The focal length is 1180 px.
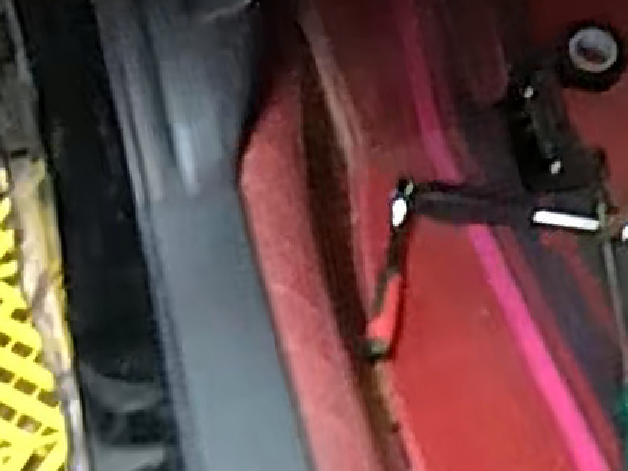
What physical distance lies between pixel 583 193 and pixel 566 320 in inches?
3.75

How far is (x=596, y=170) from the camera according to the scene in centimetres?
86.3

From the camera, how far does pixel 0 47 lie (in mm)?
840

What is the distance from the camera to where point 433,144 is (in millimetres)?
907

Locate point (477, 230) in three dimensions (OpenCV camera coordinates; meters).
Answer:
(0.120, -0.004, 0.865)

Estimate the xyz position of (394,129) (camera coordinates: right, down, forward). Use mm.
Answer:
(64, -84, 932)

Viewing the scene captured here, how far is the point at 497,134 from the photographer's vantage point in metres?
0.906

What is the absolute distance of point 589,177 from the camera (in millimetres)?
862

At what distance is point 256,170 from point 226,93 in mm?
55

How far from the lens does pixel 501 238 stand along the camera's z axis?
86.2 centimetres

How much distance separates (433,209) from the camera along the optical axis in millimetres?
875

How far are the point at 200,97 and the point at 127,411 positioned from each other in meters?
0.354

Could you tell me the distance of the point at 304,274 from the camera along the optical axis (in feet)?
2.465

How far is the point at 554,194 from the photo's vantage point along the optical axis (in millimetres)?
867

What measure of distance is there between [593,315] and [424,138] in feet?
0.623

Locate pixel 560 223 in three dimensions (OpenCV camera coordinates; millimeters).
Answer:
(181, -9, 858)

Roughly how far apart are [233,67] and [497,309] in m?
0.264

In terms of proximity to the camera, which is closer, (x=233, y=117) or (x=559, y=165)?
(x=233, y=117)

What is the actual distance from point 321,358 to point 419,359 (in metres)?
0.193
